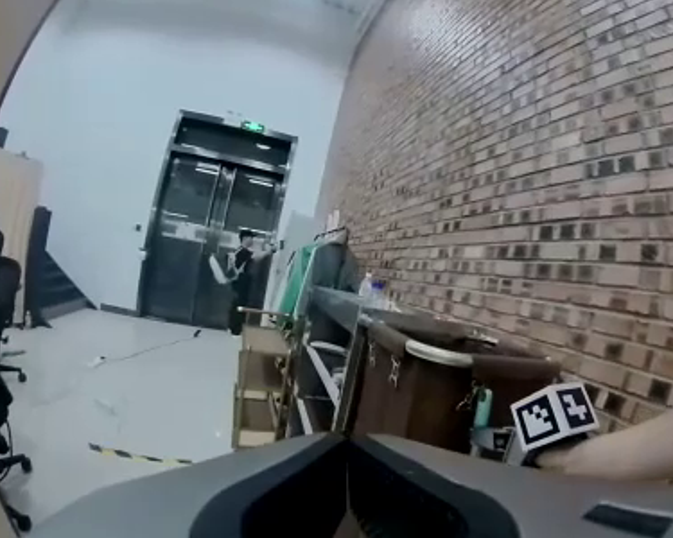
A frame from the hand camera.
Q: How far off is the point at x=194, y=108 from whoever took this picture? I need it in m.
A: 3.67 m.
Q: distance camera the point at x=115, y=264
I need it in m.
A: 3.50 m.
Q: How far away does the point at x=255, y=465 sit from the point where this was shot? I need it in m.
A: 0.07 m.
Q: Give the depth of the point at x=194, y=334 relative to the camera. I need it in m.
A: 3.54 m.
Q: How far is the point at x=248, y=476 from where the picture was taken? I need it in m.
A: 0.07 m.
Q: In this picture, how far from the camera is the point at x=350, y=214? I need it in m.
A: 2.56 m.
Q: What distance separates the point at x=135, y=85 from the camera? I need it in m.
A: 3.31 m.
